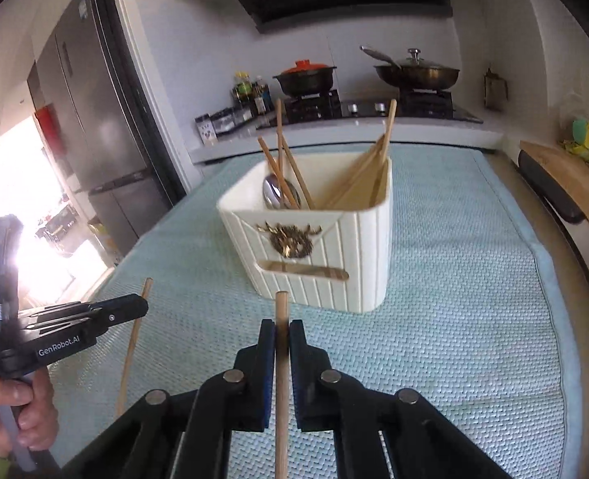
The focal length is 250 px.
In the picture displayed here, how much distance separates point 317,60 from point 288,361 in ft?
4.159

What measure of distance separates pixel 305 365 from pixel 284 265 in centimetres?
15.6

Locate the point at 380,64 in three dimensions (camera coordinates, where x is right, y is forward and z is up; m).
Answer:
(0.402, 0.900, 0.808)

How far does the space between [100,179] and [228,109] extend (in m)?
0.824

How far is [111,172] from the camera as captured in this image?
979mm

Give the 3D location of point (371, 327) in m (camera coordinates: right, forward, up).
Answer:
(0.078, 0.235, -0.087)

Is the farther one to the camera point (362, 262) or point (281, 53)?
point (281, 53)

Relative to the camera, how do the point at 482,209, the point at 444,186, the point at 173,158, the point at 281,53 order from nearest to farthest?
the point at 482,209
the point at 444,186
the point at 173,158
the point at 281,53

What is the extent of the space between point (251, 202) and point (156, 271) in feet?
0.793

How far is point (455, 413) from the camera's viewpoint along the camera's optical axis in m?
0.142

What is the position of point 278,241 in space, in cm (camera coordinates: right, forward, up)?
(-1.3, 21.8, -0.2)

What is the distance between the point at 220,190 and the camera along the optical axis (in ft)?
1.966

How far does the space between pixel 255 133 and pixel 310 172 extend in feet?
1.889

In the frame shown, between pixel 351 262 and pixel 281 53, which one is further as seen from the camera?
pixel 281 53

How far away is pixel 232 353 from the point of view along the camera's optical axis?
242mm

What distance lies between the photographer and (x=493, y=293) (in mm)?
222

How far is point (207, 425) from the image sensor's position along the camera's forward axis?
51mm

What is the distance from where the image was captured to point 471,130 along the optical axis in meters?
0.498

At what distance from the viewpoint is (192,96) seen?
0.825 m

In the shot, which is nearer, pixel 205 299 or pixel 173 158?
pixel 205 299

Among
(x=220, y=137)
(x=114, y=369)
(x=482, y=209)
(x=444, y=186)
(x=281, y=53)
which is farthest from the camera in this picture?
(x=281, y=53)

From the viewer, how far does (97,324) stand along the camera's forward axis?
133 mm

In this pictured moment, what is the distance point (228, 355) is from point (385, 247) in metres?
0.191
